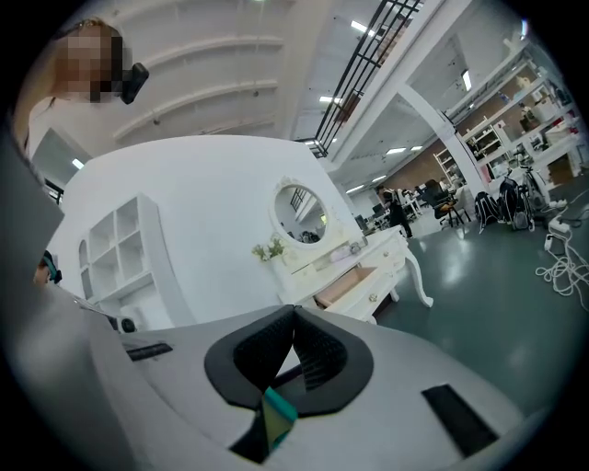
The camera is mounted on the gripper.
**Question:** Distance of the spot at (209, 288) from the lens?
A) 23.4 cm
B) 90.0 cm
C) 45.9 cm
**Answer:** B

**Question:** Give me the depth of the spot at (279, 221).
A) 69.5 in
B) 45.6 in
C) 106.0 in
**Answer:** B

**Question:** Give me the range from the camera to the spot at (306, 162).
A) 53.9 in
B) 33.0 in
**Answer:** A

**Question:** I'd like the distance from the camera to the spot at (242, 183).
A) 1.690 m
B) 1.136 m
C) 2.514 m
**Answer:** B

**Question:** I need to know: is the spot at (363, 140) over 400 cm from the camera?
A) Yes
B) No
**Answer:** B

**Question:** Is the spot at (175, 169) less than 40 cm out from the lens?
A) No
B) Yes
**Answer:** A

